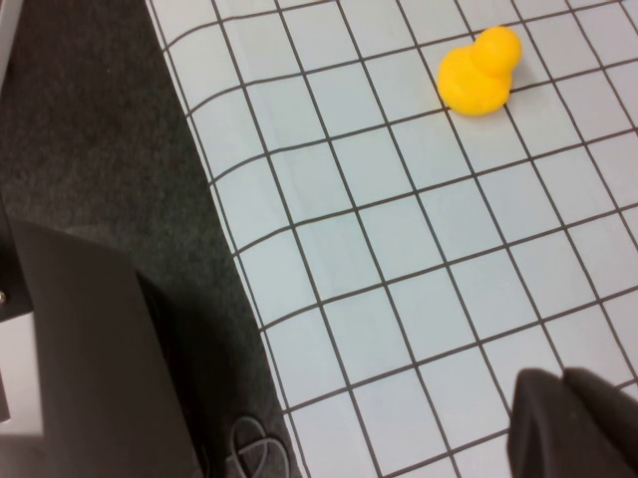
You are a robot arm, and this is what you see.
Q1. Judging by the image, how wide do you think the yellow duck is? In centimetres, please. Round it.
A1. 4 centimeters

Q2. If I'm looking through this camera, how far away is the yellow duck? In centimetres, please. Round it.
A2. 38 centimeters

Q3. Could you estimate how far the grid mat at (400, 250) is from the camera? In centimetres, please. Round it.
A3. 36 centimeters

